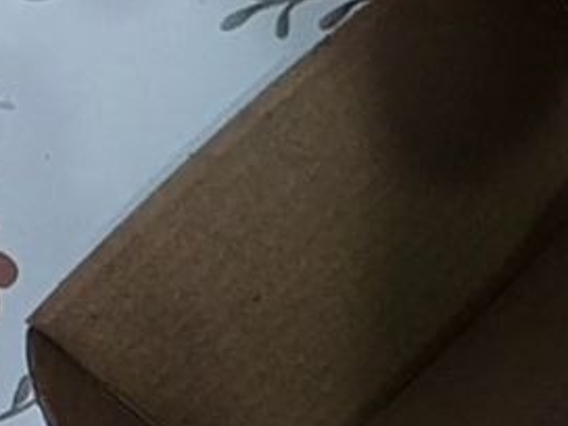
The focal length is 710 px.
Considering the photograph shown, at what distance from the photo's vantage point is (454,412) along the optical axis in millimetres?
109

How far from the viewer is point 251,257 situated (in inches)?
4.57

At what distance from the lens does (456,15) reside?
11.8 centimetres

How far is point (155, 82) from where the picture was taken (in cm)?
11.6

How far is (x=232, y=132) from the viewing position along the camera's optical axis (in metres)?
0.114

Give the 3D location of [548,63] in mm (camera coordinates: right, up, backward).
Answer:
(47, 28, -122)

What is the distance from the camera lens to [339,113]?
0.117 m

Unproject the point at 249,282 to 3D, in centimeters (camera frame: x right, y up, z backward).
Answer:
(-0.6, -1.1, -11.6)

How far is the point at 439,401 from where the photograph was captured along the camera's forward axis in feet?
0.377

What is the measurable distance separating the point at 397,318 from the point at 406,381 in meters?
0.012

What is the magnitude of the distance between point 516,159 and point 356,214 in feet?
0.104

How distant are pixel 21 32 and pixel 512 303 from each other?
0.317 feet

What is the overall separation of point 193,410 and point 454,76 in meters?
0.072

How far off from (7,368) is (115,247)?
0.030 meters

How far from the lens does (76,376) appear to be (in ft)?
0.355

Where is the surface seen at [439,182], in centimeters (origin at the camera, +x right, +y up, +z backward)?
(2.7, 0.5, -12.1)

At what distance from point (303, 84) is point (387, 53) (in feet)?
0.050

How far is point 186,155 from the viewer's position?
0.118m
